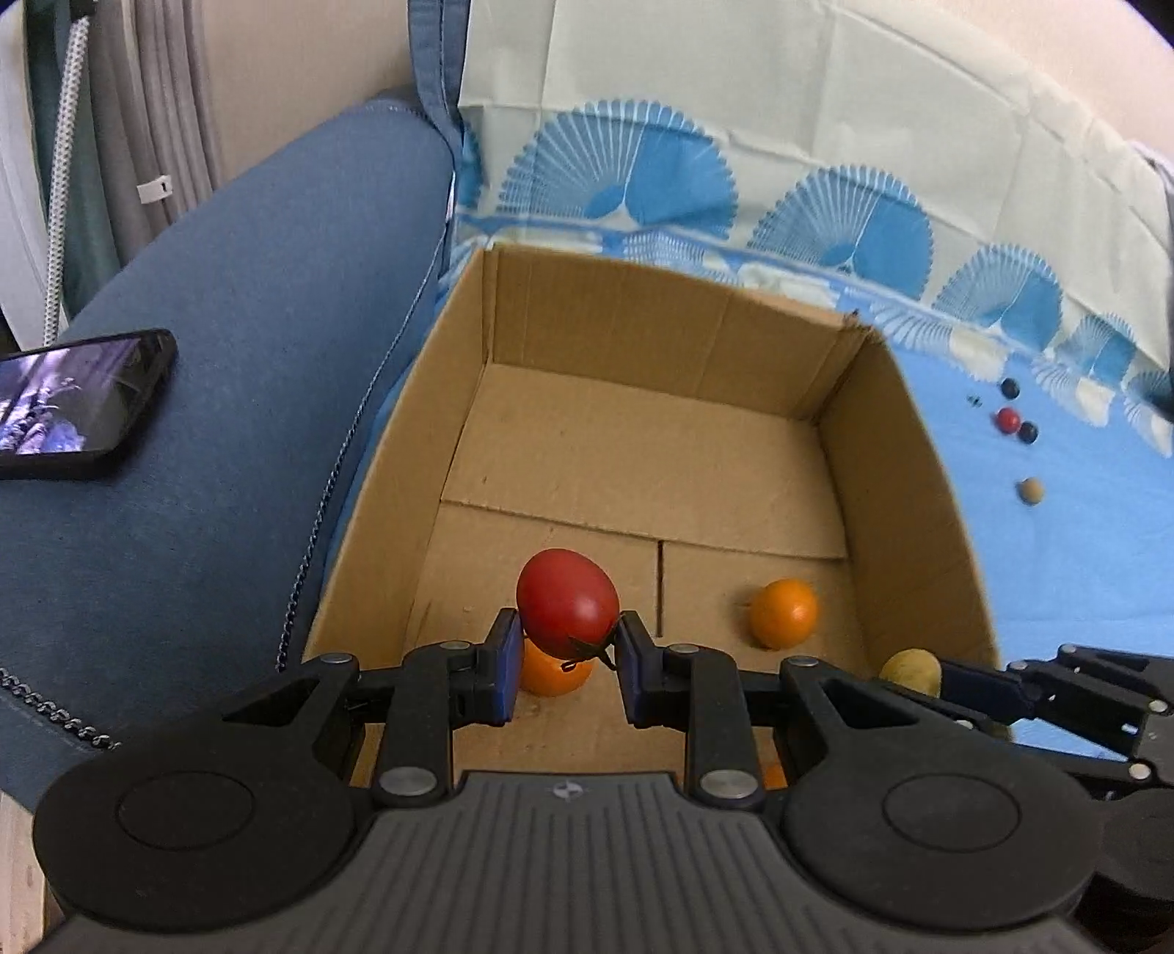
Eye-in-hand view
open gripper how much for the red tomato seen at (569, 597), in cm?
2.9cm.

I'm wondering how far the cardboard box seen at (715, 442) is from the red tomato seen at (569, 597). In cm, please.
27.0cm.

